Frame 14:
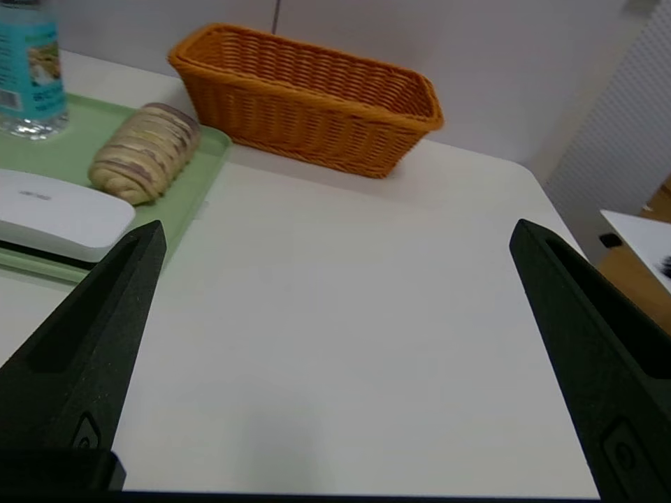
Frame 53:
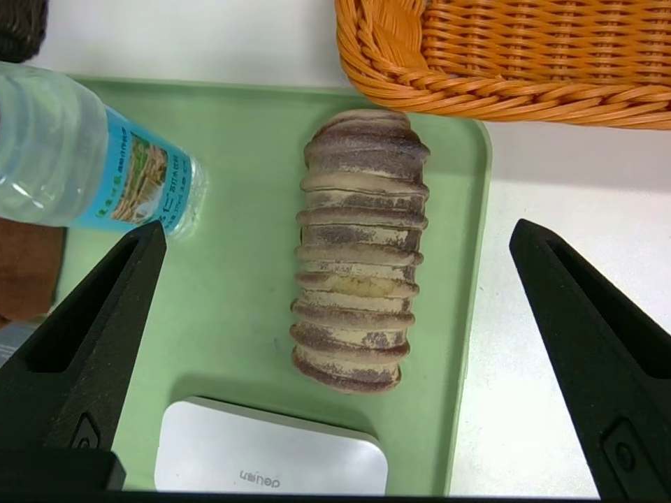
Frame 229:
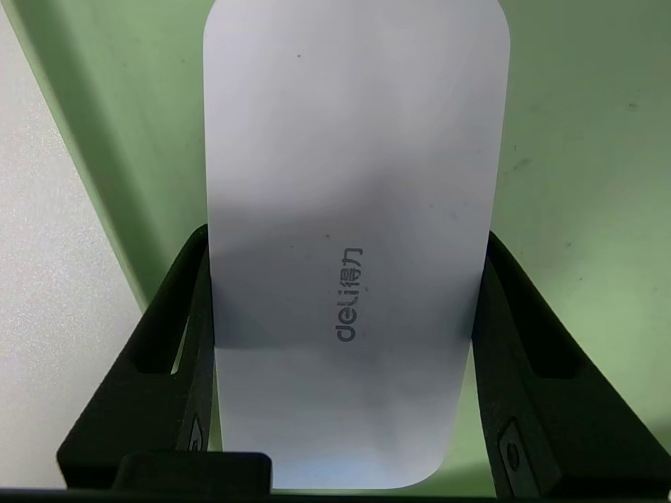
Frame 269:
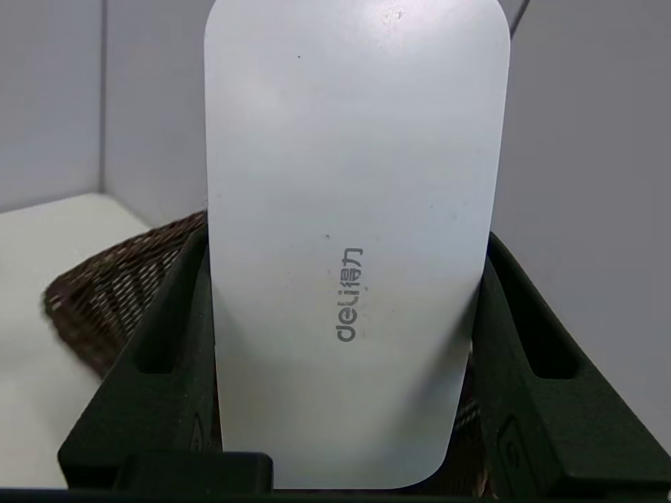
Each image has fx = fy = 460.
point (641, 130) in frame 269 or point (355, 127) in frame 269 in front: point (355, 127) in frame 269
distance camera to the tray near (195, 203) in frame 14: 39.3 cm
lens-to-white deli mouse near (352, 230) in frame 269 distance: 10.9 cm
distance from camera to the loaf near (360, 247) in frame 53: 23.2 cm
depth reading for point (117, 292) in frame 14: 9.2 cm
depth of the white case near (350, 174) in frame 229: 10.7 cm
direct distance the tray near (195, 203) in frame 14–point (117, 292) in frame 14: 31.4 cm
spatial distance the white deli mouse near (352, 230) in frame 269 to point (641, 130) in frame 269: 22.3 cm
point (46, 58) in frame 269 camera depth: 45.7 cm
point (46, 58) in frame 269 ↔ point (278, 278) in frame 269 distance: 50.0 cm
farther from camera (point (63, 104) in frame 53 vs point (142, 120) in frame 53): point (142, 120) in frame 53
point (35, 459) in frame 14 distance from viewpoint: 5.8 cm
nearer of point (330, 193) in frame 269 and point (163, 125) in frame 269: point (330, 193) in frame 269
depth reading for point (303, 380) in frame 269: 11.9 cm
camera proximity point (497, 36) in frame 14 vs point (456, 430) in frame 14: point (456, 430) in frame 14
